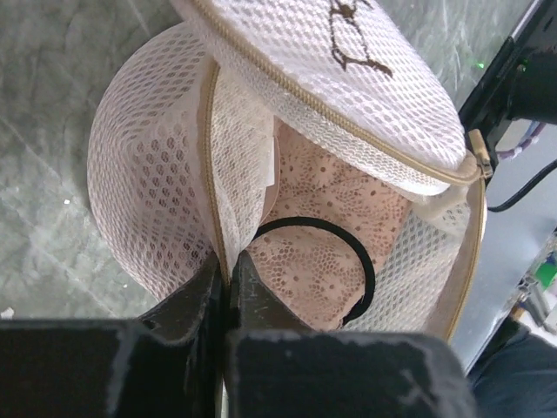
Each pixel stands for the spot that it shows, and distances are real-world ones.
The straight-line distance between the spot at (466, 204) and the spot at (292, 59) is 109mm.
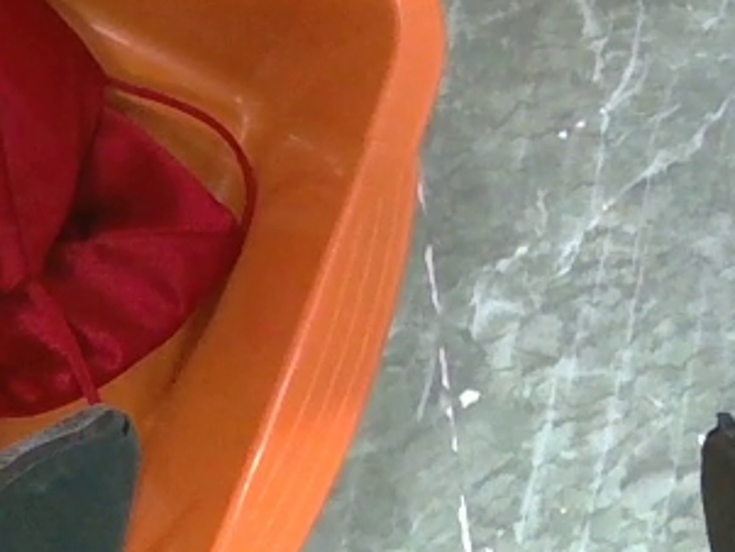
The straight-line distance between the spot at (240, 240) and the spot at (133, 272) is 37mm.
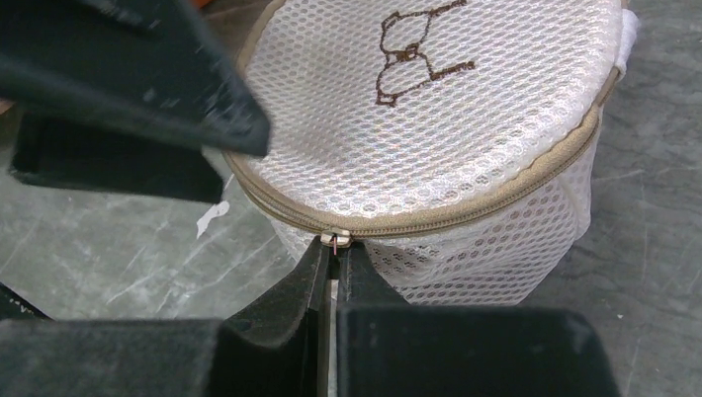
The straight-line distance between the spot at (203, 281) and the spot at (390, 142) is 212mm.
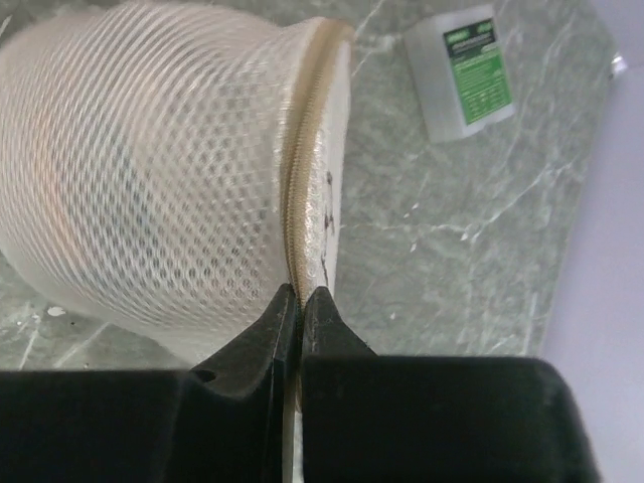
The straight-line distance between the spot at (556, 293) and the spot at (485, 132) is 245mm.
